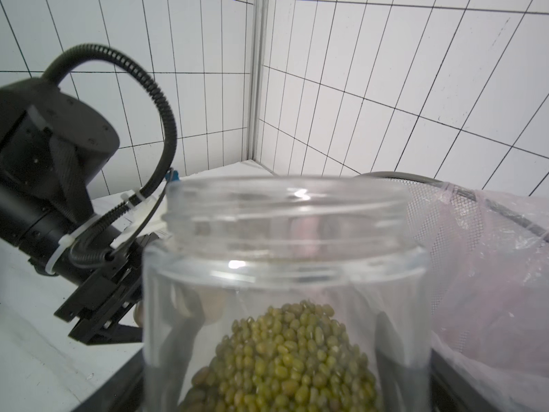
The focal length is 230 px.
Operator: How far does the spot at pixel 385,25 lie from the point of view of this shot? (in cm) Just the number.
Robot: 45.8
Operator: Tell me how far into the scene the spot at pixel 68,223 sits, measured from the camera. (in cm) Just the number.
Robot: 21.3
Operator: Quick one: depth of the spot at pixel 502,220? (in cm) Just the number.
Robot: 23.4
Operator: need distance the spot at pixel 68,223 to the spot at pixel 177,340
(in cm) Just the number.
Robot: 21.9
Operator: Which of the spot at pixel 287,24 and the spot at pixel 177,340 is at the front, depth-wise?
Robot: spot at pixel 177,340
